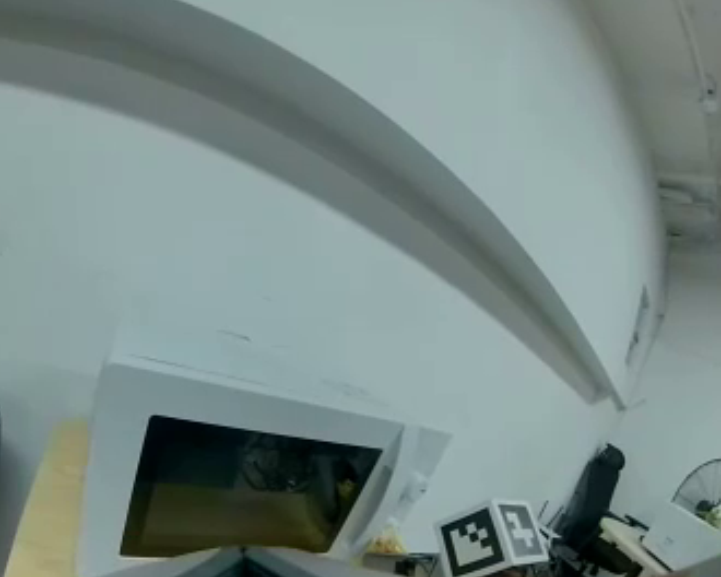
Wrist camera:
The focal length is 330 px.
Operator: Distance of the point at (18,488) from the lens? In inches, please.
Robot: 13.5 inches
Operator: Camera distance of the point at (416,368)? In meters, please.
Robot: 1.026 meters
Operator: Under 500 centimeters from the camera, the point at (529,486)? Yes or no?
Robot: yes
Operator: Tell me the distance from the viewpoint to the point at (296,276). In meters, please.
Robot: 0.754 meters
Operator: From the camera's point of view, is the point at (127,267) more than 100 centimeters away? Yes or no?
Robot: no
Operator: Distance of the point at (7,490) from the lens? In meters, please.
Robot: 0.326 meters
